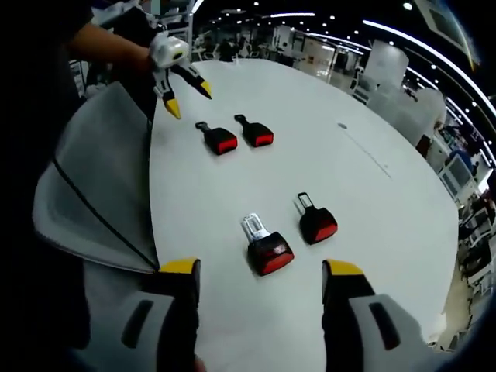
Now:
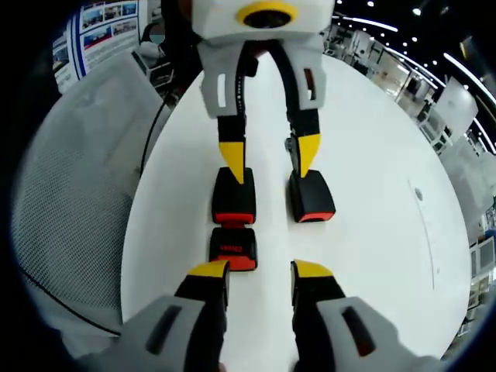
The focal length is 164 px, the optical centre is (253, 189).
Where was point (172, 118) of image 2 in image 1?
[154, 125]
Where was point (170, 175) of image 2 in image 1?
[170, 149]
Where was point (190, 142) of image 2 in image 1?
[176, 132]
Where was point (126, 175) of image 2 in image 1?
[136, 160]
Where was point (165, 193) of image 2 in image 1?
[171, 157]
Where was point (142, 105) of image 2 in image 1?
[135, 117]
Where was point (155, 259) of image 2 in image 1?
[177, 189]
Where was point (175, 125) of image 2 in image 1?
[160, 128]
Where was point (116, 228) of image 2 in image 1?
[138, 191]
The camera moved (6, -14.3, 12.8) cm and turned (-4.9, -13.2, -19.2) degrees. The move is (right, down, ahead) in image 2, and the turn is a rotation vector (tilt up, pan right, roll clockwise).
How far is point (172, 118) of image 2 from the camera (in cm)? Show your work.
Same point in image 1: (154, 125)
Lens distortion: too large to triangulate
Depth by eye ≈ 29.5 cm
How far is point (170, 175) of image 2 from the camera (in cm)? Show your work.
Same point in image 1: (170, 149)
Lens distortion: too large to triangulate
Depth by eye ≈ 22.4 cm
